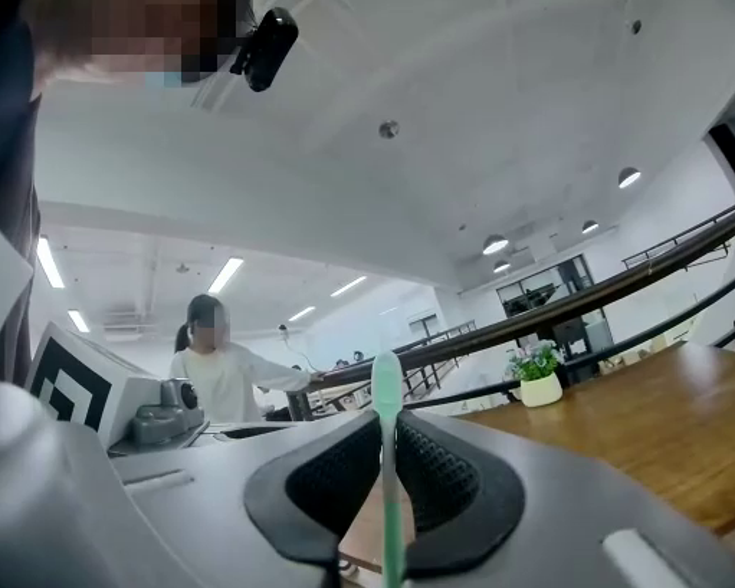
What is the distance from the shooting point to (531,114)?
208.0cm

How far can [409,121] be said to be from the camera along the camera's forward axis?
2.174 meters

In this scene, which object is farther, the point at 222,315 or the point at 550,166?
the point at 550,166

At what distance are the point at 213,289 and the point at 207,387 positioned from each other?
10.155 ft

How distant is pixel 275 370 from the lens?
3.709 ft

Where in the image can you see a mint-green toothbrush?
[390,480]

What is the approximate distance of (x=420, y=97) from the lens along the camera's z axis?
1.882m

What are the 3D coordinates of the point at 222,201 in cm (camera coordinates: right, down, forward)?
(-113.0, -70.3, 147.6)

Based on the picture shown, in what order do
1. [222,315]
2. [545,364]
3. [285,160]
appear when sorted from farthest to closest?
[285,160], [222,315], [545,364]

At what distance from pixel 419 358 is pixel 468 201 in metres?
4.141

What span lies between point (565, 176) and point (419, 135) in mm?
3849

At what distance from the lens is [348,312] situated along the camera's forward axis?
6.261m

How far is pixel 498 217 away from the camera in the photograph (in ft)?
15.204

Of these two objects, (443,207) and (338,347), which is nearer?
(443,207)

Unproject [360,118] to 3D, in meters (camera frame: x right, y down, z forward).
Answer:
(-0.120, -1.934, 2.044)

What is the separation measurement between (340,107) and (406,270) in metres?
2.492

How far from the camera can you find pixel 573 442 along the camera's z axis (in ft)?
0.901

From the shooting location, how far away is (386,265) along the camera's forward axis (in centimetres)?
310.1
